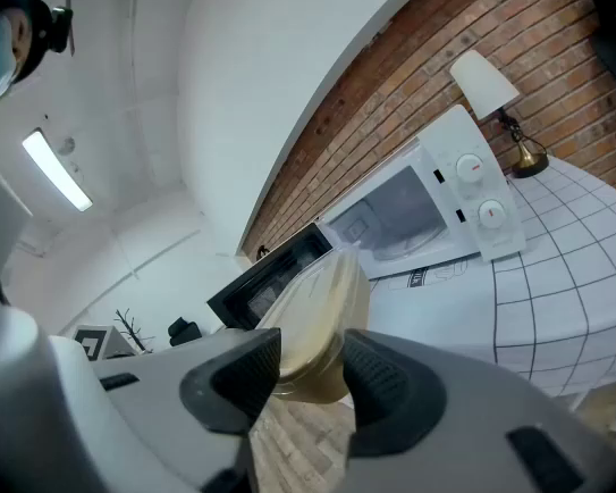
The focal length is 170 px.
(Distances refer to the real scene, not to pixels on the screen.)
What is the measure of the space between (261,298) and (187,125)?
7.077 feet

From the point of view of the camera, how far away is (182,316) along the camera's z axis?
6.903 feet

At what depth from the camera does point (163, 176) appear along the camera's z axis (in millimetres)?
2291

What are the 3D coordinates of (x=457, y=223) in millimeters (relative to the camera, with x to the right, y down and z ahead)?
(270, -43, 250)

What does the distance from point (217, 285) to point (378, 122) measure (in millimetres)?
2805

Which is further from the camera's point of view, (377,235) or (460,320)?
(377,235)

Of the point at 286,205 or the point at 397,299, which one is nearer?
the point at 397,299

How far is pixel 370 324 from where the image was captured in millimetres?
350

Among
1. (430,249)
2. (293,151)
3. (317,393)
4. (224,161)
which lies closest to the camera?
(317,393)

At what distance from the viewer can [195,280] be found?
2350mm

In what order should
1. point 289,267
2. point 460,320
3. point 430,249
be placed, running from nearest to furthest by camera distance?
point 460,320 < point 430,249 < point 289,267

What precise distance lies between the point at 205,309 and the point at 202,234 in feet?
3.97

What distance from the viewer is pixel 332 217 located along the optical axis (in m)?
0.45

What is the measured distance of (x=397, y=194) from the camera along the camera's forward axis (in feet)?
1.80

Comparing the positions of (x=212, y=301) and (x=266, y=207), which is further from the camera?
(x=266, y=207)

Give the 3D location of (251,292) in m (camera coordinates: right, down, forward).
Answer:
(-0.136, 0.110, 0.393)

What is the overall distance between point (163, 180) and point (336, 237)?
3.38 m

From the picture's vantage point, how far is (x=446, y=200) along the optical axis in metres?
0.25

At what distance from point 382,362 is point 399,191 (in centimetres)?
60.4

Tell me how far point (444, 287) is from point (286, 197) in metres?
1.16

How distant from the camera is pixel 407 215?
0.56 m

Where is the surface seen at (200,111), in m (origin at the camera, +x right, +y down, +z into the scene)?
(-0.952, -1.194, 1.143)

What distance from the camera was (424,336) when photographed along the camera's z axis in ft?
0.78
